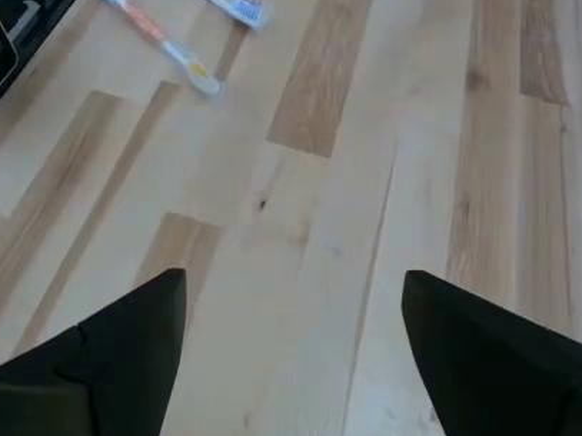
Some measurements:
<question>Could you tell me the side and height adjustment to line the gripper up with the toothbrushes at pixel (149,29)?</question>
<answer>92 mm to the left, 61 mm up</answer>
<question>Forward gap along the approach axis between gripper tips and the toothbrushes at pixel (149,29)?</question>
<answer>296 mm</answer>
